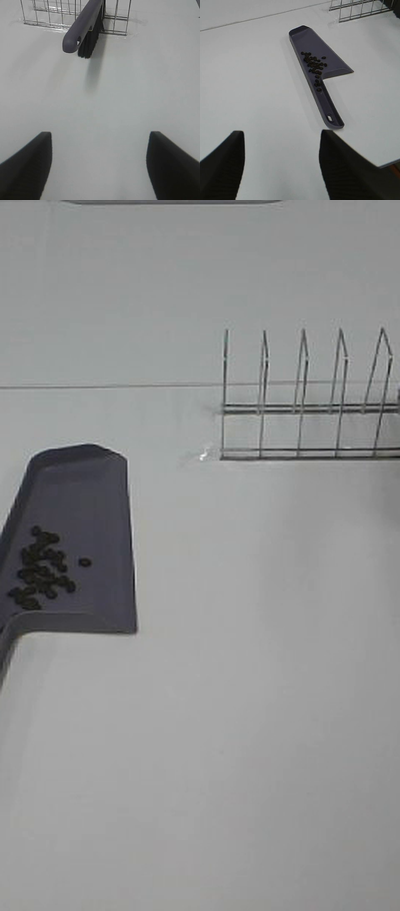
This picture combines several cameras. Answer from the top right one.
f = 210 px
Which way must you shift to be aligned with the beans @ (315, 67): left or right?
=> right
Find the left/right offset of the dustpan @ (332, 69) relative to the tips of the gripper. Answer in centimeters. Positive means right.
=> 13.4
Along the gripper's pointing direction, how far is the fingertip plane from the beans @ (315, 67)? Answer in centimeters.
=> 40.5
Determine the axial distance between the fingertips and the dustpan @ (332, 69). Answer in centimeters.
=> 40.1
